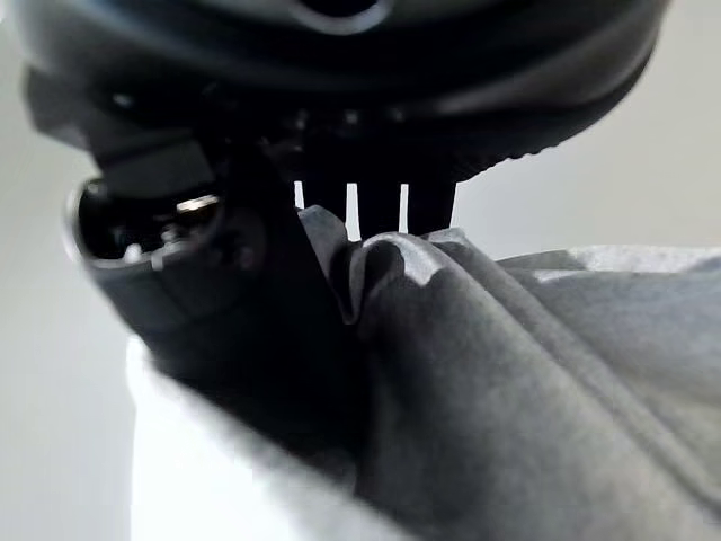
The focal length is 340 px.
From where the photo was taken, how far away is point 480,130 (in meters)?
0.066

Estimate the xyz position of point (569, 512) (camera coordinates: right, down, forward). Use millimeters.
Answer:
(39, 43, 64)

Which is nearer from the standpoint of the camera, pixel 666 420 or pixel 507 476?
pixel 507 476

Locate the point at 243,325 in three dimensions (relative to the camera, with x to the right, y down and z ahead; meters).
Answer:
(-0.021, 0.008, 0.063)

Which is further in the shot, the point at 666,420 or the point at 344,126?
the point at 666,420

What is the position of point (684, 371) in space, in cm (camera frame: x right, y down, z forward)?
(10.6, 2.9, 11.0)

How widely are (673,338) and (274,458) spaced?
0.136 m

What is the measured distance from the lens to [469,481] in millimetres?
69

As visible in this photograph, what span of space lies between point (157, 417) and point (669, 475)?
0.110 meters

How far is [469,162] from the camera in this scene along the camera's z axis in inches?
3.03

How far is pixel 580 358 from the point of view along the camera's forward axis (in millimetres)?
96

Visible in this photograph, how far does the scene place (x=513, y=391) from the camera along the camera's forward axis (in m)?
0.075

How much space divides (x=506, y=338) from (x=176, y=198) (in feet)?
0.247

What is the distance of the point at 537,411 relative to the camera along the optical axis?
73 millimetres

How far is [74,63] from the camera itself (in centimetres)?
5.1

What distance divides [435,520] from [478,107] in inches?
3.09

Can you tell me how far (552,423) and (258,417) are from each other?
0.061 meters

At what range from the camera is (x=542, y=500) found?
2.57 inches

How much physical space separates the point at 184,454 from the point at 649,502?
88 mm

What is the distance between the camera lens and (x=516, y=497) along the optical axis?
66mm

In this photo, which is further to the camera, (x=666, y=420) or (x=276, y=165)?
(x=666, y=420)
